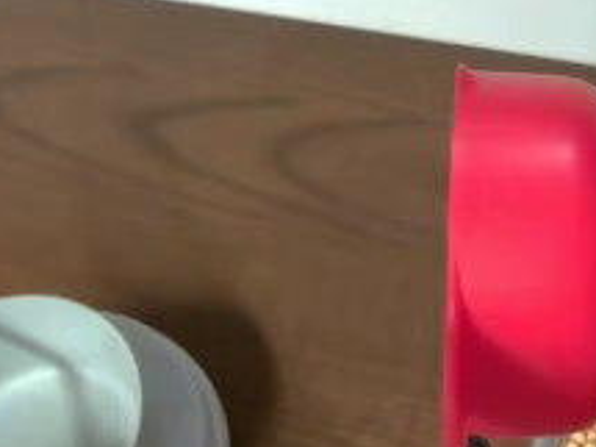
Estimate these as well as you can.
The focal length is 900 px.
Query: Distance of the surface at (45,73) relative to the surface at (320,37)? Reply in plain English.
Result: It comes to 7.0 inches.
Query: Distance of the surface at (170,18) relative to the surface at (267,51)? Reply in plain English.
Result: It comes to 3.0 inches.
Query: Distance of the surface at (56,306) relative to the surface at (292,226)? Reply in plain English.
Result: It comes to 5.9 inches.
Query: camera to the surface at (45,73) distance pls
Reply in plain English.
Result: 24.1 inches, roughly.
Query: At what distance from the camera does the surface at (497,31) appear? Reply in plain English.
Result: 21.3 inches or so.
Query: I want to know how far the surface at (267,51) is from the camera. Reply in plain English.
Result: Looks like 23.1 inches.
